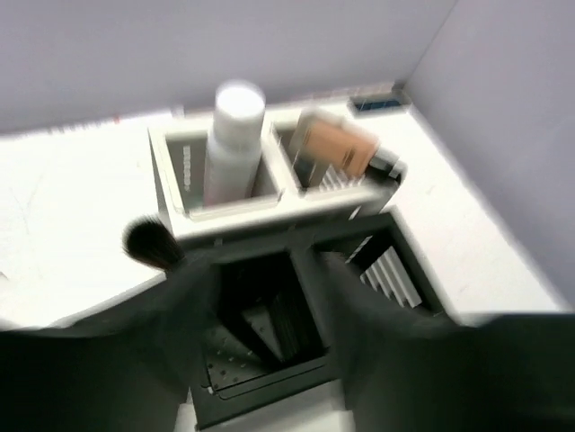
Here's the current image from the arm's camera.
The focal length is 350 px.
How far is the surface at x=294, y=355 from where the picture was taken?
A: 0.290 m
B: 0.791 m
C: 0.479 m
D: 0.176 m
A: 0.290 m
From the camera, how far is the surface at x=18, y=299?
A: 1.137 m
B: 0.317 m
C: 0.600 m
D: 2.155 m
B: 0.317 m
Camera-wise, the surface at x=500, y=373 or the surface at x=510, y=80, which is closer?
A: the surface at x=510, y=80
B: the surface at x=500, y=373
B: the surface at x=500, y=373
Between the surface at x=177, y=94 and the surface at x=21, y=312, which is at greater depth?
A: the surface at x=21, y=312
B: the surface at x=177, y=94
B: the surface at x=177, y=94
Camera-to-surface at x=380, y=204 range?
A: 0.171 m
B: 0.311 m
B: 0.311 m
what's the real distance the surface at x=294, y=355 to the surface at x=21, y=312
A: 0.114 m
B: 0.053 m
C: 0.246 m
C: 0.246 m
